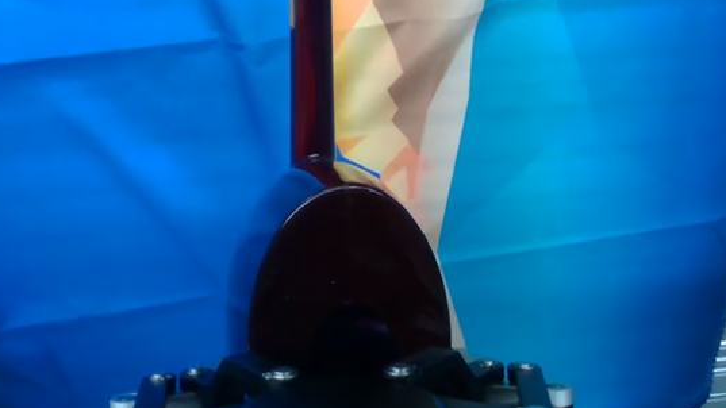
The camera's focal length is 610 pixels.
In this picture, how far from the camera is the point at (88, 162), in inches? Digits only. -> 18.0
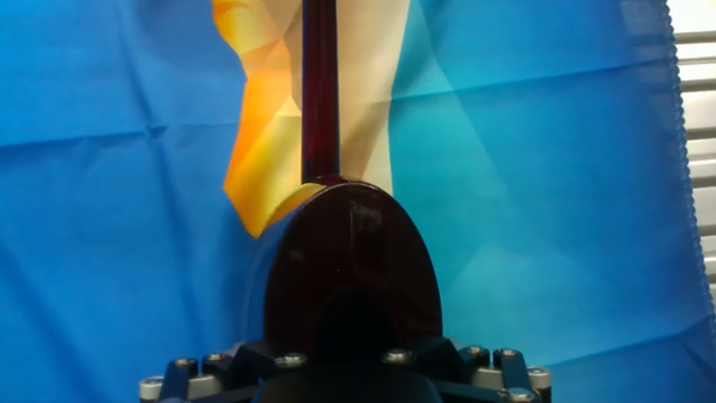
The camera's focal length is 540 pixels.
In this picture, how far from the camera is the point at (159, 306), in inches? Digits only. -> 15.0
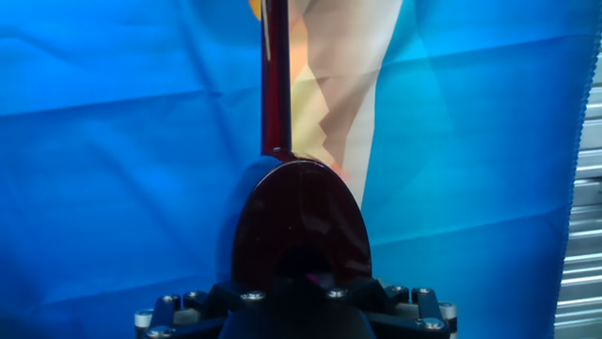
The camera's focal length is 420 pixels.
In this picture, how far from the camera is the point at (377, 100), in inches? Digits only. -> 17.8
